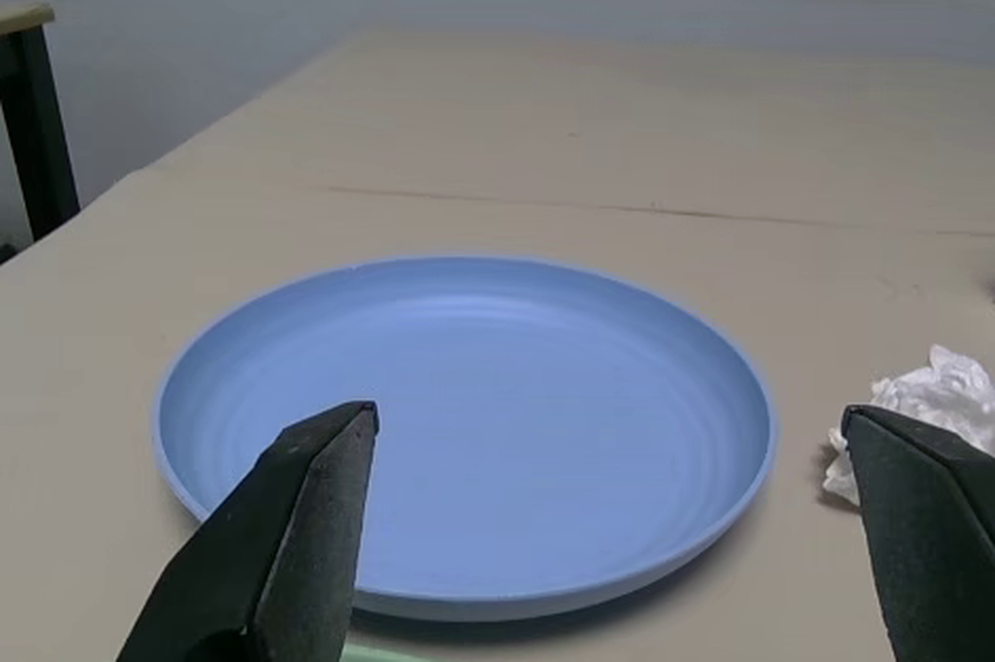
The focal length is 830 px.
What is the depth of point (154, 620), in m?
0.074
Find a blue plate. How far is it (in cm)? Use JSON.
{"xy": [469, 431], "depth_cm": 27.5}
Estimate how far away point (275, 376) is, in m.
0.288
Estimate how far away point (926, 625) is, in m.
0.093
